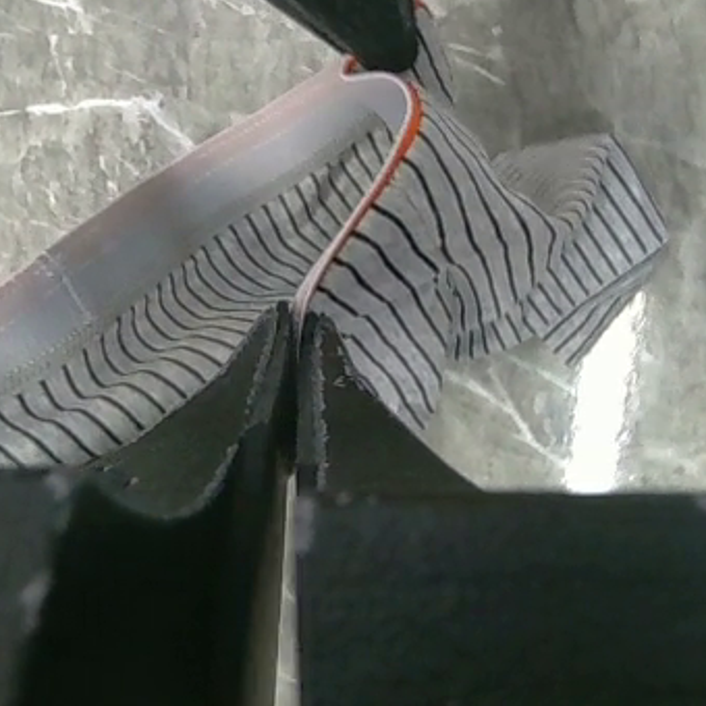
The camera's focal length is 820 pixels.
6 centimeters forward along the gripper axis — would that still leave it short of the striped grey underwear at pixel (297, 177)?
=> Yes
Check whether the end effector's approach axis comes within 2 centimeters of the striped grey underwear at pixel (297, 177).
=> No
